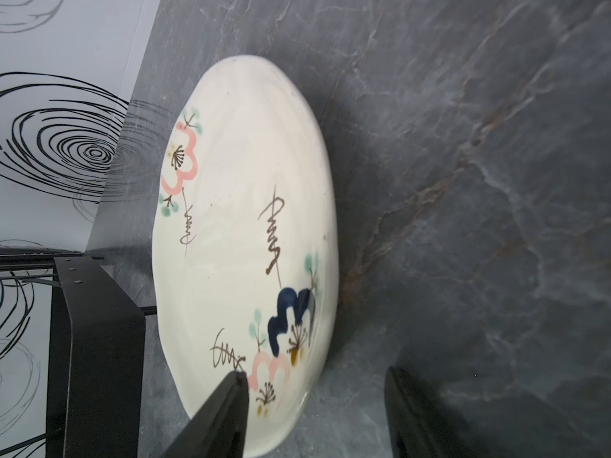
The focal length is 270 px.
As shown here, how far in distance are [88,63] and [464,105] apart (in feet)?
1.698

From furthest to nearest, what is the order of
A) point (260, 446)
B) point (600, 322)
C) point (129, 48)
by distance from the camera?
1. point (129, 48)
2. point (260, 446)
3. point (600, 322)

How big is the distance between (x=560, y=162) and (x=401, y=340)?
67mm

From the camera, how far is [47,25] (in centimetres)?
35.2

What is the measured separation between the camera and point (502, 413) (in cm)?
7.2

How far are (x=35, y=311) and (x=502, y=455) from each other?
1005 mm

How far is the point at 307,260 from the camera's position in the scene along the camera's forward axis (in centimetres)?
11.4

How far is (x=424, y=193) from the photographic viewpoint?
90 mm

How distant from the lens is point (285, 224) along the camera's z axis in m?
0.129

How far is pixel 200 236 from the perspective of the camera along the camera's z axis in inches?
7.66

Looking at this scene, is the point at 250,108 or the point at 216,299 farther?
the point at 216,299

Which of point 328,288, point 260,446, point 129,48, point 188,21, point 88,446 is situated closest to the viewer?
point 328,288

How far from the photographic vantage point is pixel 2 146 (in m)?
0.482

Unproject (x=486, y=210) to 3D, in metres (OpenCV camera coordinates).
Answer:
(0.053, -0.005, 0.076)

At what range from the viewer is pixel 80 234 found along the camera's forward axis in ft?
2.458

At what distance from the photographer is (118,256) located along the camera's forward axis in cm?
43.7

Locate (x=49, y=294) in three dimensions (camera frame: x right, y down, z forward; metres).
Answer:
(-0.690, 0.165, 0.754)

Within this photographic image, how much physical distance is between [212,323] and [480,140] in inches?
6.85

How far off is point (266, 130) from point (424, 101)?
74mm

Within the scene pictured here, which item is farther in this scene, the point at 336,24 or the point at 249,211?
the point at 249,211

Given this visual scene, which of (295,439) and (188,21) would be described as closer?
(295,439)

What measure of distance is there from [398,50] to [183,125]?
15.2 centimetres

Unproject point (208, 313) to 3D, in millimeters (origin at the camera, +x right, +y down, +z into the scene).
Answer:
(-65, 53, 184)
